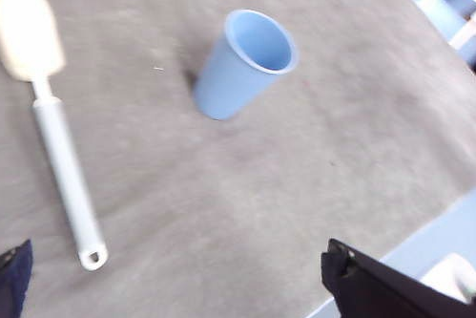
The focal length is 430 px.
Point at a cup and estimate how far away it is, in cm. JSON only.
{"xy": [256, 52], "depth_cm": 47.6}
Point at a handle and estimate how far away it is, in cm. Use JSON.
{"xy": [49, 110], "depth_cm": 40.1}
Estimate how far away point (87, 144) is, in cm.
42.8
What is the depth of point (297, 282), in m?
0.449
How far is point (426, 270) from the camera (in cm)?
53.5
